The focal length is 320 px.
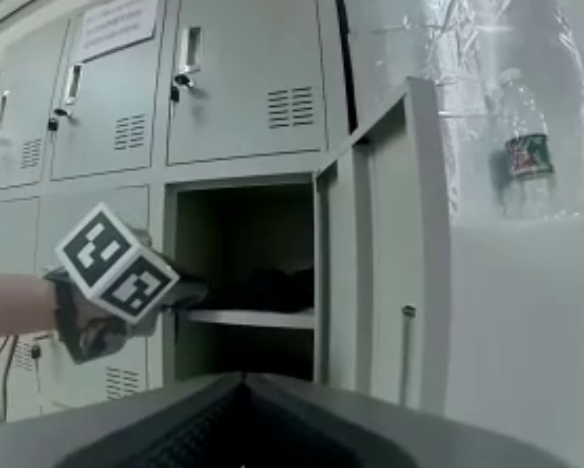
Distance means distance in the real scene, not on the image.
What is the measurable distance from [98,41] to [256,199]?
1.750 feet

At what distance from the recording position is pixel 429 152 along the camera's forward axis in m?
0.189

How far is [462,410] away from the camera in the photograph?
374mm

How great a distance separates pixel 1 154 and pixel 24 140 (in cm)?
9.9

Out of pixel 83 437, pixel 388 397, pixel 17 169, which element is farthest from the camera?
pixel 17 169

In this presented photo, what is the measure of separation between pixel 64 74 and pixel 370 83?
634 mm

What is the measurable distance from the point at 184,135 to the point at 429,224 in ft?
1.354

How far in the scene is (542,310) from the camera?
0.345 meters

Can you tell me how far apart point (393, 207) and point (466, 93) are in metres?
0.335

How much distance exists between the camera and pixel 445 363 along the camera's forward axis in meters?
0.182

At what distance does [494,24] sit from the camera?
1.450ft

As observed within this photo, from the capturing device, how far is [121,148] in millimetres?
496

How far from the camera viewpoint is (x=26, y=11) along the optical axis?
1167 millimetres

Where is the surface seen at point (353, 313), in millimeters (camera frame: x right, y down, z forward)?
(58, 74, 297)

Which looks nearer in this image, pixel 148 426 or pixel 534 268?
pixel 148 426

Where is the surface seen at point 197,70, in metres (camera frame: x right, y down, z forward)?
(-0.156, -0.275, 0.478)

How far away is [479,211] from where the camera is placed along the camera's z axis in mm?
438

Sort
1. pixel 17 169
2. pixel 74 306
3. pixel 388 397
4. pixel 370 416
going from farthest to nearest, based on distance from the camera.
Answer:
pixel 17 169
pixel 74 306
pixel 388 397
pixel 370 416

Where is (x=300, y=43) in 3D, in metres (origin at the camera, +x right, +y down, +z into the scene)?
(0.019, -0.297, 0.449)

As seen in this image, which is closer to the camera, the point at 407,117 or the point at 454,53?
the point at 407,117

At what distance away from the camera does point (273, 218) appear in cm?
83.1

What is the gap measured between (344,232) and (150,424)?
0.271 m

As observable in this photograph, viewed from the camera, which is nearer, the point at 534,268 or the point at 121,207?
the point at 534,268
